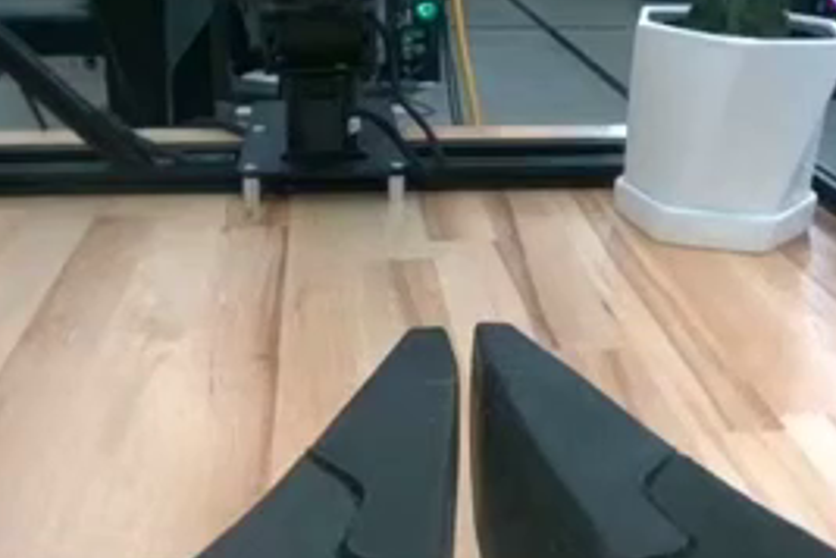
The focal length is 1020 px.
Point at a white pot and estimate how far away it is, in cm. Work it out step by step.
Pixel: (727, 105)
Endpoints: (715, 245), (743, 37)
Size in pixels = √((743 - 715)² + (245 - 37)²) = 210 px
Real size ≈ 13.6 cm
Depth = focal length × real size / size in pixels = 1020 × 13.6 / 210 = 66.1 cm
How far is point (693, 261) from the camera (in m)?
0.64
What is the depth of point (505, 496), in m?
0.09
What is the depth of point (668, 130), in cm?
65.1
